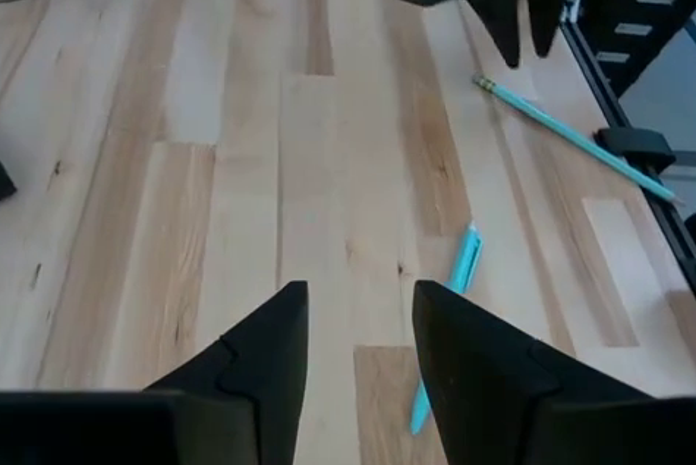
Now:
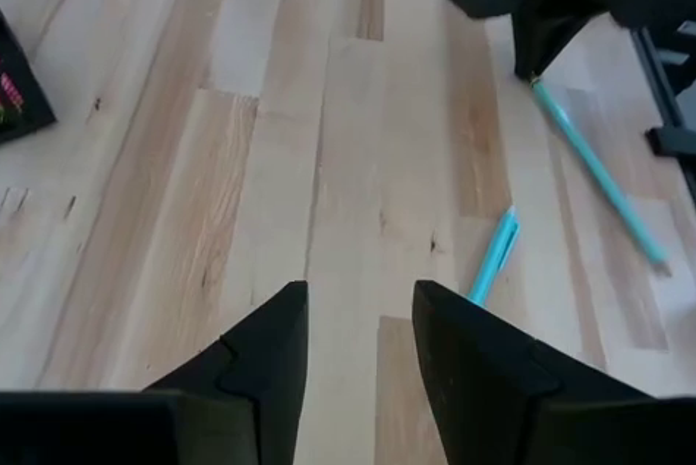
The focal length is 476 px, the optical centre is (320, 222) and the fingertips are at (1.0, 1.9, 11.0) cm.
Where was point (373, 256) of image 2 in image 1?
[342, 287]
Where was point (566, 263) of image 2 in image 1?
[531, 270]
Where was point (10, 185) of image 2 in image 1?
out of view
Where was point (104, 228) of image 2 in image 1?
[73, 291]
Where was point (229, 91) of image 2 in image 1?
[186, 141]
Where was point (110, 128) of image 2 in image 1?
[71, 191]
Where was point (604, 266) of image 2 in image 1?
[569, 269]
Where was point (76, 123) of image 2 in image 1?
[37, 191]
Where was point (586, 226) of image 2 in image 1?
[547, 233]
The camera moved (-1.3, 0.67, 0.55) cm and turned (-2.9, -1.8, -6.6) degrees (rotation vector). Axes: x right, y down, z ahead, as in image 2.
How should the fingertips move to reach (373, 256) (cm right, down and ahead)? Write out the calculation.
In image 1: (342, 287)
Lens distortion: small
With the camera's turn undone = (342, 287) rotated by (2.9, 1.8, 6.6) degrees = (351, 266)
Parallax in x = 351 - 373 = -22 px
Pixels from centre = 351 - 320 = 31 px
Depth = (focal length * move right - pixels from centre * move ahead) / parallax = (476 * (-1.3) - 31 * 0.55) / (-22) = (-618.8 - 17.05) / (-22) = -635.85 / (-22) = 28.9 cm
Right of the camera = (x - centre x) * depth / focal length = (373 - 320) * 28.9 / 476 = 3.2 cm
Down from the camera = (y - centre y) * depth / focal length = (256 - 222) * 28.9 / 476 = 2.1 cm
Offset = (right, down, depth) - fingertips = (3.2, 2.1, 28.9) - (1.0, 1.9, 11.0) = (2.2, 0.2, 17.9) cm
Between the fingers? no
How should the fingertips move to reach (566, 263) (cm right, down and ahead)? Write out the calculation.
In image 1: (531, 270)
Lens distortion: small
With the camera's turn undone = (531, 270) rotated by (2.9, 1.8, 6.6) degrees = (542, 271)
Parallax in x = 542 - 566 = -24 px
Pixels from centre = 542 - 320 = 222 px
Depth = (focal length * move right - pixels from centre * move ahead) / parallax = (476 * (-1.3) - 222 * 0.55) / (-24) = (-618.8 - 122.1) / (-24) = -740.9 / (-24) = 30.9 cm
Right of the camera = (x - centre x) * depth / focal length = (566 - 320) * 30.9 / 476 = 16.0 cm
Down from the camera = (y - centre y) * depth / focal length = (263 - 222) * 30.9 / 476 = 2.7 cm
Offset = (right, down, depth) - fingertips = (16.0, 2.7, 30.9) - (1.0, 1.9, 11.0) = (15.0, 0.8, 19.9) cm
Between the fingers? no
